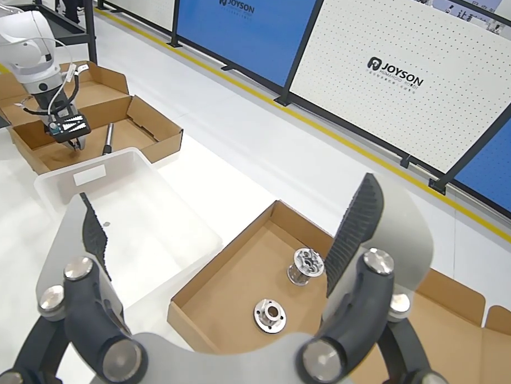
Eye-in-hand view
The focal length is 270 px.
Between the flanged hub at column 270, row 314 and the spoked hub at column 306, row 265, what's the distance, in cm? Somewhere around 10.6 centimeters.
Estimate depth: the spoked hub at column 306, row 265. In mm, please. 493 millimeters, roughly.
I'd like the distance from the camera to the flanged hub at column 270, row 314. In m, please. Somewhere near 0.459 meters.
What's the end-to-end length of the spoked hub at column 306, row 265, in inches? Somewhere around 2.8 inches.
